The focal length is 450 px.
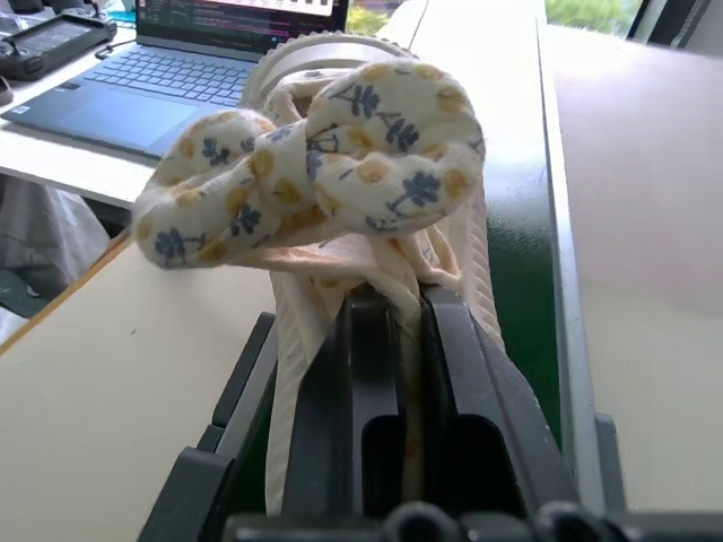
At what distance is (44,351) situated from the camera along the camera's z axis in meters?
0.194

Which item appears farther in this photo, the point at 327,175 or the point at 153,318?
the point at 153,318

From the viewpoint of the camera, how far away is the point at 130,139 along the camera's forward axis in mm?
412

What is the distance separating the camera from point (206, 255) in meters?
0.067

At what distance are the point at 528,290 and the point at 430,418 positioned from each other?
0.081 metres

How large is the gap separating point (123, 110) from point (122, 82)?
0.069 m

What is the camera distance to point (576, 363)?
0.123 m

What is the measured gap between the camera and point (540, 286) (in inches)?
5.45

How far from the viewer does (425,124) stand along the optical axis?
0.214 ft

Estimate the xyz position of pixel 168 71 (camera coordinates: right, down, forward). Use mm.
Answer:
(-223, -232, 514)

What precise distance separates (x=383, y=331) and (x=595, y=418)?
7.6cm

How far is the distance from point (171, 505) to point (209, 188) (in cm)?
5.4

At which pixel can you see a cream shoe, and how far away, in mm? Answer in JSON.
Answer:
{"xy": [339, 148], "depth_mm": 66}

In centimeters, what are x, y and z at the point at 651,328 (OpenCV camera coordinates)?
(13.3, 2.6, 20.2)

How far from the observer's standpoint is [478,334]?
0.072 meters

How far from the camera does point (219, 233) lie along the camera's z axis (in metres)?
0.066

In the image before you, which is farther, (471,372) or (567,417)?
(567,417)

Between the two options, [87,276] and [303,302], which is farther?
[87,276]
